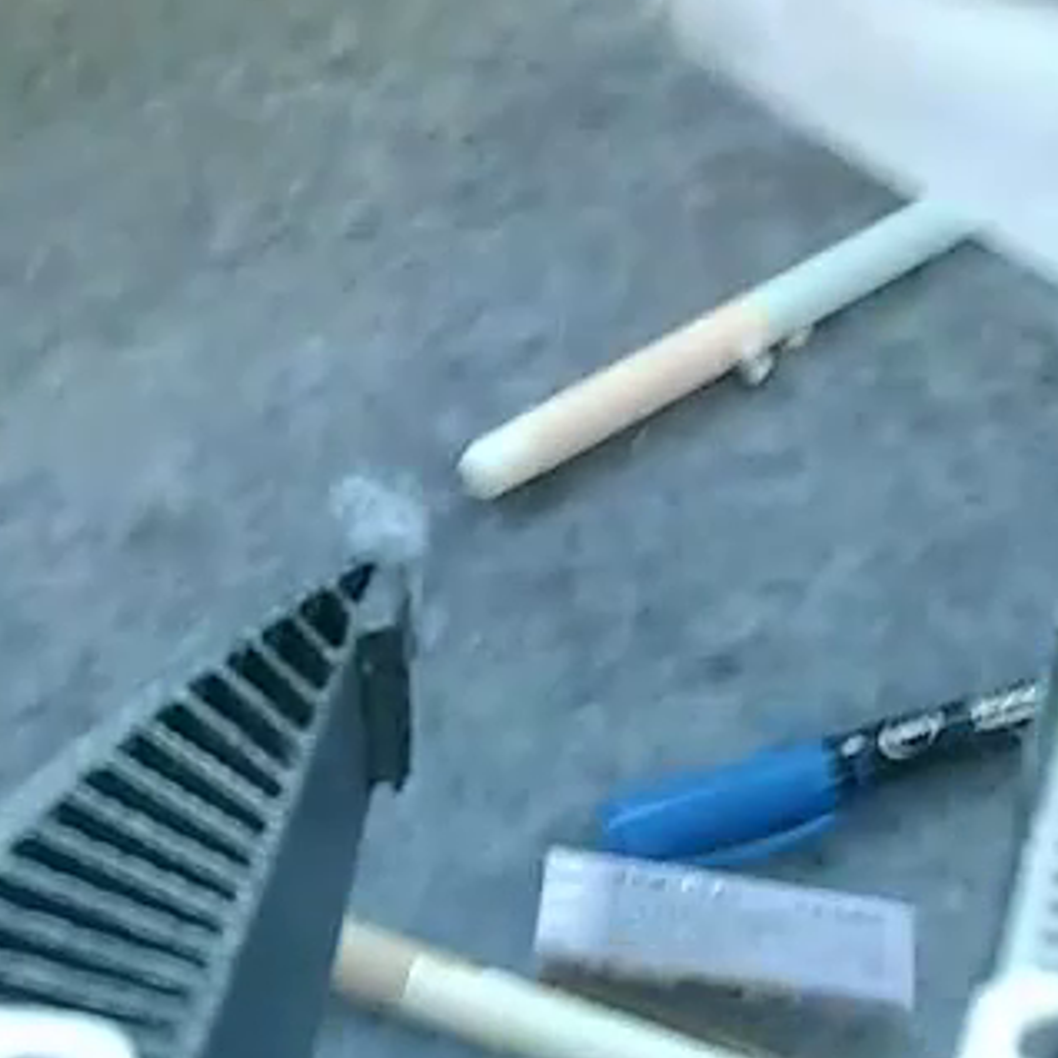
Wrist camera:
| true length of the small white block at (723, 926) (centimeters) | 6 |
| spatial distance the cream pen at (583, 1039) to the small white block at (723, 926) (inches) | 1 |
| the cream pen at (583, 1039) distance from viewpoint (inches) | 9 |
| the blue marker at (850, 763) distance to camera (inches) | 10 |
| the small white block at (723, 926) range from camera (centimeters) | 24 |
